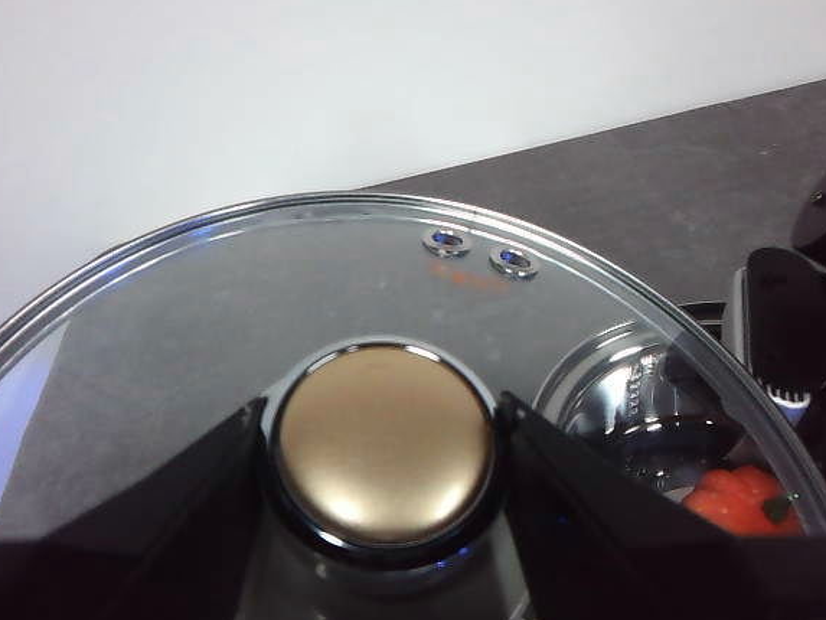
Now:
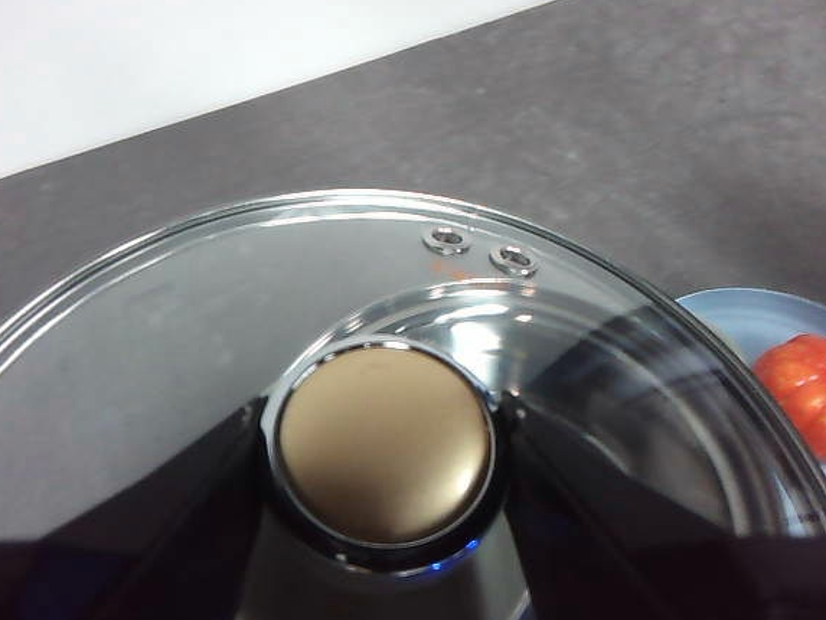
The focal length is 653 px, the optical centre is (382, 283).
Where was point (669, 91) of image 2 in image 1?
out of view
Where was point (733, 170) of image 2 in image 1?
out of view
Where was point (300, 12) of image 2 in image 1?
[591, 74]
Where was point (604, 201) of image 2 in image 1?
out of view
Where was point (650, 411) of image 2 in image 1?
out of view
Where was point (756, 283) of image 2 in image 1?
out of view
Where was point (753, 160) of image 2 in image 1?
out of view
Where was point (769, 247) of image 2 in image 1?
out of view
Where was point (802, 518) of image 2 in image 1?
out of view
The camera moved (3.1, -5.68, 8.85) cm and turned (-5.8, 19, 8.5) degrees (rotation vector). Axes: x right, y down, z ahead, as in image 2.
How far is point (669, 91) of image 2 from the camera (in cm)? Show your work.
Same point in image 1: out of view, so can't triangulate
Depth: about 74.6 cm
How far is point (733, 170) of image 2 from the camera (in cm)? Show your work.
Same point in image 1: out of view, so can't triangulate
Depth: about 64.3 cm
